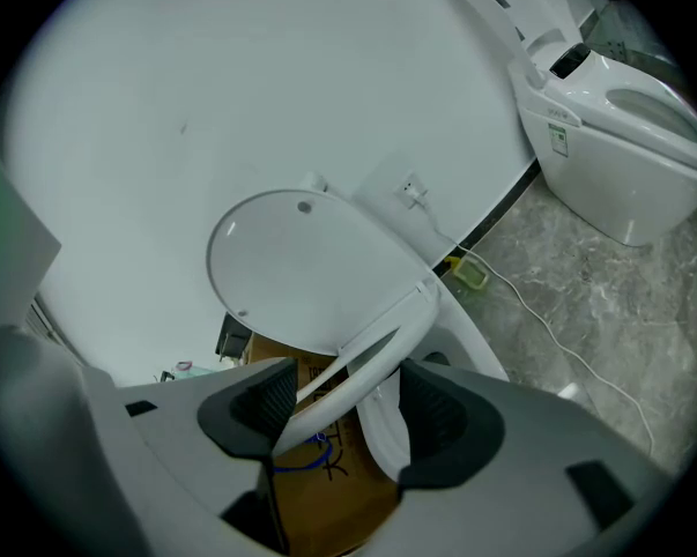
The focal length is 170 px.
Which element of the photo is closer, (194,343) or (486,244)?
(486,244)

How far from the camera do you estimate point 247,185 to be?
38.4 cm

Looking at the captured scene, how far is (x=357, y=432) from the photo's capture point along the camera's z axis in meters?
0.457

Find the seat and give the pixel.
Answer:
(369, 351)

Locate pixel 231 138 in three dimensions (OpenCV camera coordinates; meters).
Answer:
(-0.277, -0.334, 0.298)

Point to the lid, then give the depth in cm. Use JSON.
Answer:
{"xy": [301, 270], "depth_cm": 30.9}

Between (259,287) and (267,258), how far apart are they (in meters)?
0.072

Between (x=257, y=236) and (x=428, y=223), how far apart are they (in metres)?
0.565

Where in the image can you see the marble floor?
(550,287)

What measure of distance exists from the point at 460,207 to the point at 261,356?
847 mm

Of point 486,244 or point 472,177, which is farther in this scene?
point 486,244

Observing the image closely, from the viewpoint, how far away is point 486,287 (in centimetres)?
61.8

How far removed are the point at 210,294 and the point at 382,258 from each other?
2.181 feet

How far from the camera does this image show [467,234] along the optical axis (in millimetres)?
659

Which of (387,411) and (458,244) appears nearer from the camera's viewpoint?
(387,411)

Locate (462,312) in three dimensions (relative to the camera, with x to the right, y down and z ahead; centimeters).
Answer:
(23.0, 6.9, 31.4)

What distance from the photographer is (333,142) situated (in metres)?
0.366

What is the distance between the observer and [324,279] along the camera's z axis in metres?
0.328

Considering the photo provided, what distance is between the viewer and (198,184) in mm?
341

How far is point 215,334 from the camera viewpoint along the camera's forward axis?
2.427ft
